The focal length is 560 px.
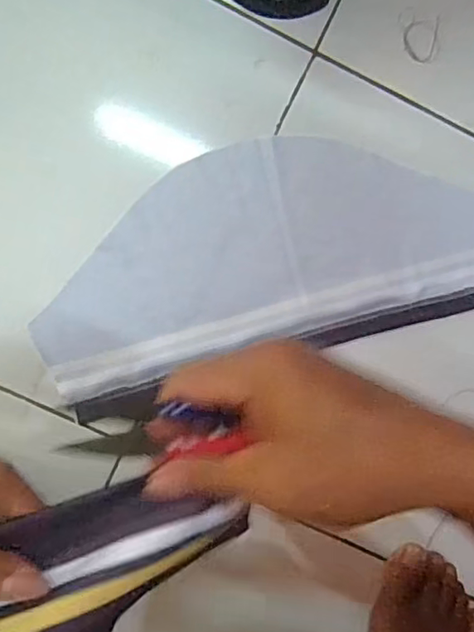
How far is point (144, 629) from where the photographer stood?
1.691ft

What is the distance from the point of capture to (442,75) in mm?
549

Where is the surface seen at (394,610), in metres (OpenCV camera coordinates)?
(0.139, 0.260, 0.502)

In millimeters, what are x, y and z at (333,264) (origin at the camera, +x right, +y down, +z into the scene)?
(90, -48, 523)

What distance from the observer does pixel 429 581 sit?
49.8 centimetres

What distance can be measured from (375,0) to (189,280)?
0.33 m

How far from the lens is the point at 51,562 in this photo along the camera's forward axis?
0.823ft

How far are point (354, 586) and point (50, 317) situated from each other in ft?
1.20

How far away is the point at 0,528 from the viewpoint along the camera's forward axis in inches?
9.66

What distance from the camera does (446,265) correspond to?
0.53 meters

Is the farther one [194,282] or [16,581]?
[194,282]

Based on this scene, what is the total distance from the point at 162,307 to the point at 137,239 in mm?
65

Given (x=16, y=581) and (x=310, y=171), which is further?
(x=310, y=171)

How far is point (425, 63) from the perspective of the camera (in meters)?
0.55

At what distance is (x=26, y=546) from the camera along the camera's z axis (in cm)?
24.8

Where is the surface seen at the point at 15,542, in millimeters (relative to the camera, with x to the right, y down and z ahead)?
(-96, 97, 247)

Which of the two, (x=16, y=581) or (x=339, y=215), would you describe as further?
(x=339, y=215)

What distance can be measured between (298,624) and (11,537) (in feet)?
1.21

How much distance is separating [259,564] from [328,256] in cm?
29.6

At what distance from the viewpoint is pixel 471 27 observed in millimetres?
554

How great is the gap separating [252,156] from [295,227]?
0.254 ft
